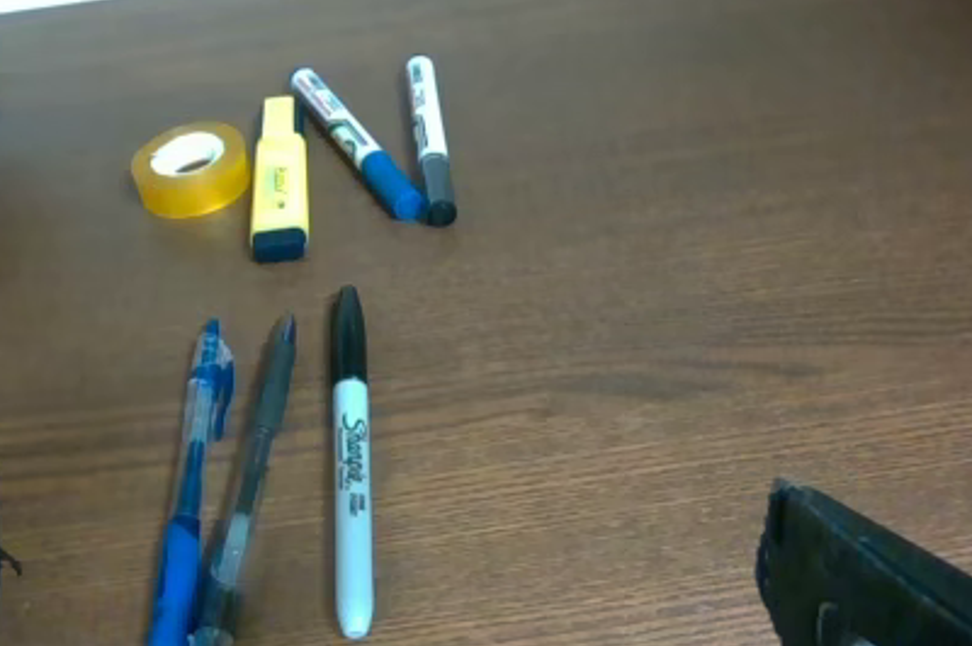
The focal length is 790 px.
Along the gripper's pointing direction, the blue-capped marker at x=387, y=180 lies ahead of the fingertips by 0.274 m.
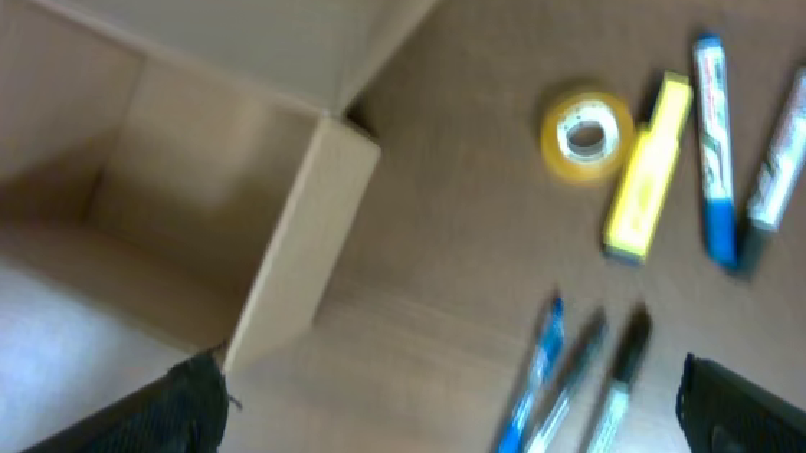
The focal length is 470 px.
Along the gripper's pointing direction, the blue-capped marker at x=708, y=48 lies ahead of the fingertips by 0.232 m.
